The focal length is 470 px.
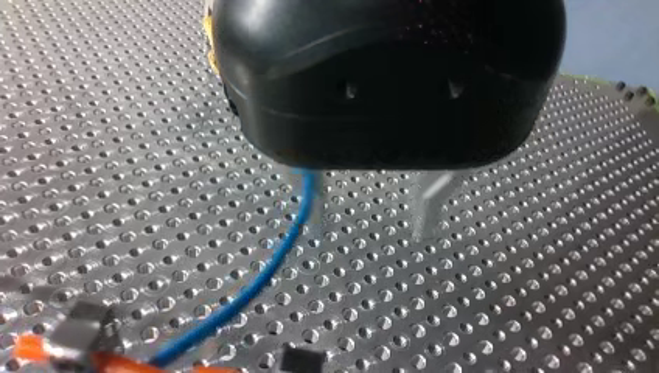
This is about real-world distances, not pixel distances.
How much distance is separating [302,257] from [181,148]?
139 millimetres

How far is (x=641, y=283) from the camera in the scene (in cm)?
34.4

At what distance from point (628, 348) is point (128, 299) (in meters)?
0.299

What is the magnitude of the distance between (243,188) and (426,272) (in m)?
0.144

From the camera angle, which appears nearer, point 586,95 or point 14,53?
point 14,53

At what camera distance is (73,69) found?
1.393 feet

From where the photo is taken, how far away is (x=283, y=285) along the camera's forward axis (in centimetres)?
28.1

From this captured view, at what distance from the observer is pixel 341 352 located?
254 mm

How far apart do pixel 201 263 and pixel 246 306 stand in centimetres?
4.1

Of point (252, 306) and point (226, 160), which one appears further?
point (226, 160)

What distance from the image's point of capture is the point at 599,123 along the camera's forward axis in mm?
551

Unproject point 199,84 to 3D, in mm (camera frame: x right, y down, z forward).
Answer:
(-125, -106, 444)

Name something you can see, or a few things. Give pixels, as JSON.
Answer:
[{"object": "blue cable", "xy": [272, 264]}]

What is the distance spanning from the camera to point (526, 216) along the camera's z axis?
38.1cm

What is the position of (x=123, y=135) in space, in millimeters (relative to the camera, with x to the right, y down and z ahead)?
(-160, -47, 362)

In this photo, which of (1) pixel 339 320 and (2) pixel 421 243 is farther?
(2) pixel 421 243

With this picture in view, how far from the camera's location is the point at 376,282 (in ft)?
0.974

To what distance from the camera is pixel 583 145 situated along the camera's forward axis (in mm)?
500
